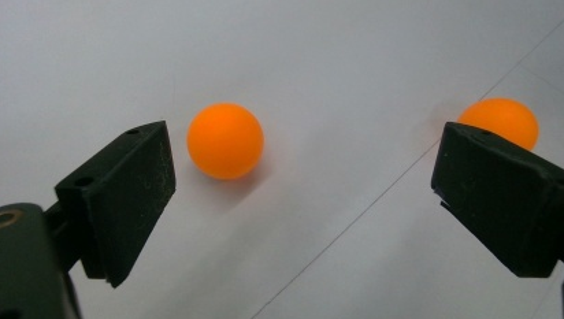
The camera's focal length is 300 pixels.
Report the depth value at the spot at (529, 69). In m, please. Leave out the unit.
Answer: 0.226
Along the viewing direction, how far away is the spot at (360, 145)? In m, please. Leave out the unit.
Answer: 0.185
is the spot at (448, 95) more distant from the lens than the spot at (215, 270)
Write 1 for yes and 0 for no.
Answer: 1
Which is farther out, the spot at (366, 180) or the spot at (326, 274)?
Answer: spot at (366, 180)
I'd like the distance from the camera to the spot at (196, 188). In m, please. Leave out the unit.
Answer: 0.167
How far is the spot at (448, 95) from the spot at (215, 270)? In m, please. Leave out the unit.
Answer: 0.192
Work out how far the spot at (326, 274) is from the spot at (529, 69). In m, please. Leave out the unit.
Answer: 0.225
